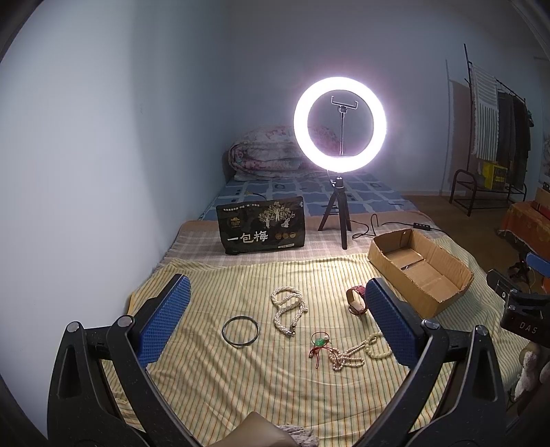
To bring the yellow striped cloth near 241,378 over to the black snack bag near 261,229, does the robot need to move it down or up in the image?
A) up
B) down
A
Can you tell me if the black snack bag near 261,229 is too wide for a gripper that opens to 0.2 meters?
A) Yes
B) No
B
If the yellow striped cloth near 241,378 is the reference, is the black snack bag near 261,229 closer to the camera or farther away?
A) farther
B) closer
A
